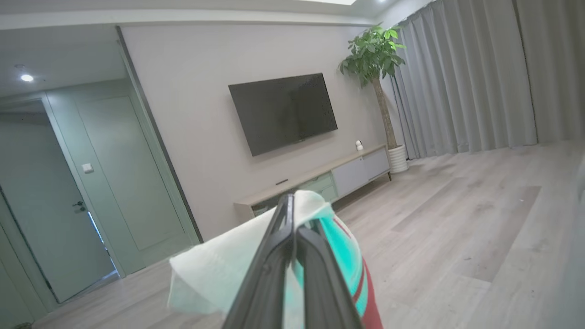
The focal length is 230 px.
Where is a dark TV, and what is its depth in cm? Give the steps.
Pixel: (283, 112)
Endpoints: (275, 79), (294, 143)
Span in the image = √((294 − 275)² + (143 − 79)²) = 67 px
Real span ≈ 73.2 cm
Distance from the camera = focal length × real span ÷ span in the image = 230 × 73.2 ÷ 67 = 251.3 cm
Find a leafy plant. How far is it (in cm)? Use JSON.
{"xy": [372, 50], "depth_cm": 286.0}
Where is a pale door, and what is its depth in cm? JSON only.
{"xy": [50, 206], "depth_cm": 235.4}
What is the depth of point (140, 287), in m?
2.23
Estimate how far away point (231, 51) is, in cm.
229.6
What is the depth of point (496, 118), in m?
2.77
